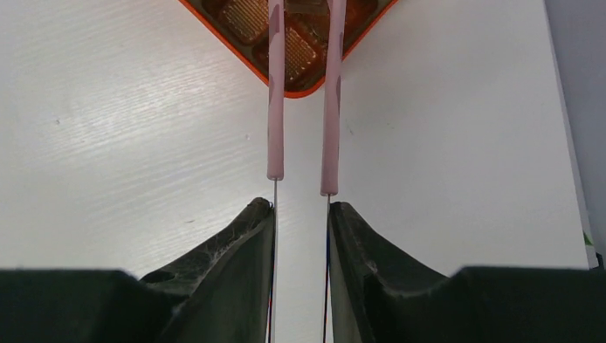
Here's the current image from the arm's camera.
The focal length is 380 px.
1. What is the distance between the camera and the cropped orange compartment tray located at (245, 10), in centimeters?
Along the camera's viewing axis, the cropped orange compartment tray located at (245, 10) is 23.7 cm out.
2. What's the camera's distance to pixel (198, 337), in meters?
The depth of pixel (198, 337) is 0.055 m.
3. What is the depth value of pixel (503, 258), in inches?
Pixel (503, 258) has a depth from the camera of 13.9 in.
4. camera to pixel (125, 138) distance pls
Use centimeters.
From where the picture was taken, pixel (125, 138) is about 29.5 cm away.
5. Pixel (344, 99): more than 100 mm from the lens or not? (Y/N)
Y.
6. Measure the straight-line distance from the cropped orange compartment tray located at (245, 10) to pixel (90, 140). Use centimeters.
A string stretched from the cropped orange compartment tray located at (245, 10) to pixel (90, 140) would measure 16.1 cm.
